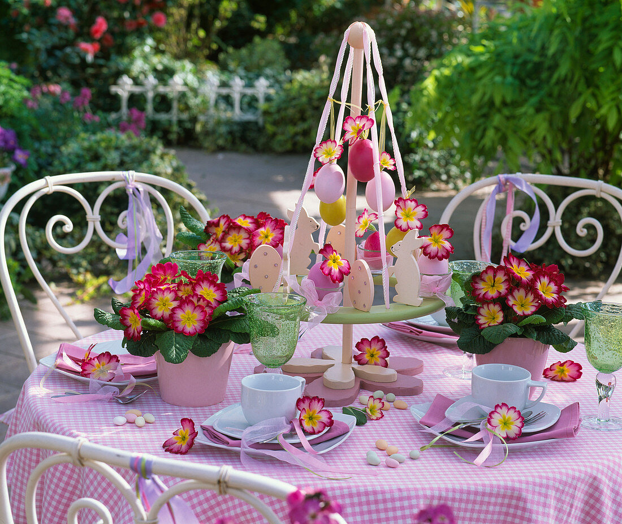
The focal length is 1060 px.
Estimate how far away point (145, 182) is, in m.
1.878
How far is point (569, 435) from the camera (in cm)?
129.9
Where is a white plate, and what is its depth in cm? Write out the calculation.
Location: (315, 447)
Edge pixels: (194, 439), (351, 432)
Apparent size = √((351 − 194)² + (439 − 432)²) = 157 px
Physical size ≈ 19.1 cm
Distance = focal length × physical size ÷ apparent size = 1060 × 19.1 ÷ 157 = 129.0 cm
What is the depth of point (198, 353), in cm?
134.2
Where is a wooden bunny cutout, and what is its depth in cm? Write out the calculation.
Location: (406, 269)
Edge pixels: (406, 304), (408, 231)
Apparent size = √((408 − 406)² + (304 − 231)²) = 73 px
Physical size ≈ 9.9 cm
Distance = focal length × physical size ÷ apparent size = 1060 × 9.9 ÷ 73 = 143.8 cm
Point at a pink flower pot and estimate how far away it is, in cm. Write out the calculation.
Location: (195, 378)
Edge pixels: (160, 389), (229, 366)
Apparent size = √((229 − 160)² + (389 − 366)²) = 73 px
Physical size ≈ 9.6 cm
Distance = focal length × physical size ÷ apparent size = 1060 × 9.6 ÷ 73 = 139.4 cm
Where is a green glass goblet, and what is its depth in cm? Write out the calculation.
Location: (456, 295)
Edge pixels: (459, 377), (464, 260)
Apparent size = √((464 − 459)² + (377 − 260)²) = 117 px
Physical size ≈ 17.1 cm
Distance = focal length × physical size ÷ apparent size = 1060 × 17.1 ÷ 117 = 154.9 cm
